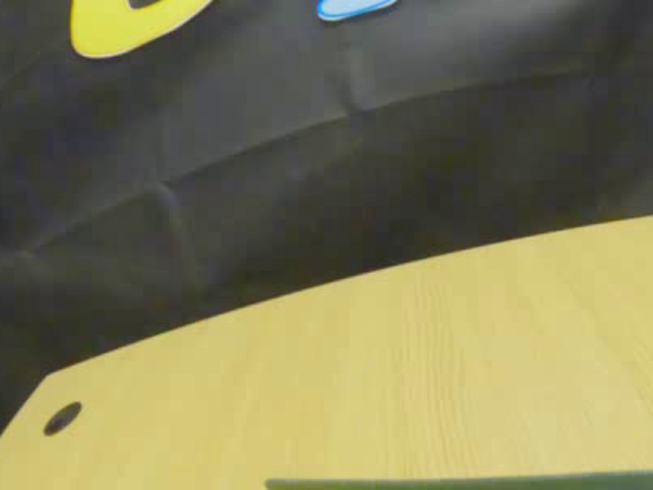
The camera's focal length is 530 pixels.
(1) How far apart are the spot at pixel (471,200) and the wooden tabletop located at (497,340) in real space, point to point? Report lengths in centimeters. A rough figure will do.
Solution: 44 centimeters
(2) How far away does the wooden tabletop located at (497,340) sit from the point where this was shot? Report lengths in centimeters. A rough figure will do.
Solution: 35 centimeters
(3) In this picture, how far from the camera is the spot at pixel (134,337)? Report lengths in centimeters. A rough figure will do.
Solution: 92 centimeters
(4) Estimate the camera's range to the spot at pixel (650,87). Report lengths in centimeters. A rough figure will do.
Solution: 65 centimeters
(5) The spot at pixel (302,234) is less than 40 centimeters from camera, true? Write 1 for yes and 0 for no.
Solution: 0
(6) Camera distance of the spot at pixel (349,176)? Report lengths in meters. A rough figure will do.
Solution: 0.78 meters
